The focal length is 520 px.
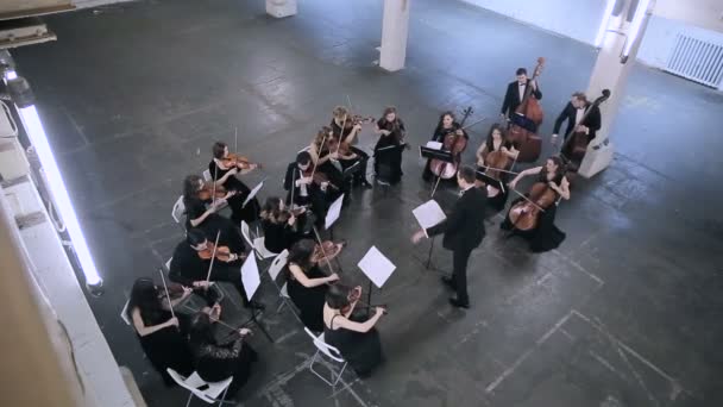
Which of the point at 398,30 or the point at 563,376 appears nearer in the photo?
the point at 563,376

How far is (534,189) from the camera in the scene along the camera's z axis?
5953mm

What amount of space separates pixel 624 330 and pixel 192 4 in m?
11.6

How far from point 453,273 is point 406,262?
70 centimetres

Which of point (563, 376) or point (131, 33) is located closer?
point (563, 376)

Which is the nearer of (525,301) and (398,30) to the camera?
(525,301)

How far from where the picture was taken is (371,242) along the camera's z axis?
616cm

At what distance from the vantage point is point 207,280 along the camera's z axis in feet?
16.1

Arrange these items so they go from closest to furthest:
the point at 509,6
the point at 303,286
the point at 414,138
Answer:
the point at 303,286, the point at 414,138, the point at 509,6

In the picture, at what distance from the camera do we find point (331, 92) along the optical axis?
9.14 meters

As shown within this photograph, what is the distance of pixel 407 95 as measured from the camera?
30.1 feet

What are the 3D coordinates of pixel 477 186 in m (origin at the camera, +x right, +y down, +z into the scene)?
(1.09, -0.16, 4.85)

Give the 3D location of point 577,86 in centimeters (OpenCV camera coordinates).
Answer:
(412, -224, 984)

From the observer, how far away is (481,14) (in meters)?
12.8

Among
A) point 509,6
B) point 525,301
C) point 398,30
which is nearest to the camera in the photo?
point 525,301

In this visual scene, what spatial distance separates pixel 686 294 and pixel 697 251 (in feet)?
2.77

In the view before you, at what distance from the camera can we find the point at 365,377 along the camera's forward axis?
187 inches

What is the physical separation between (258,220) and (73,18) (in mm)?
8408

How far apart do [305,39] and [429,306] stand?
24.4ft

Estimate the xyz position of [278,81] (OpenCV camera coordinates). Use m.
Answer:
(-1.51, -2.23, 9.42)

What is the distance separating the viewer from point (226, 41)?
1078 centimetres

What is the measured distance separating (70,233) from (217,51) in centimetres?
711

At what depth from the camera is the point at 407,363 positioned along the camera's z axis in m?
4.89
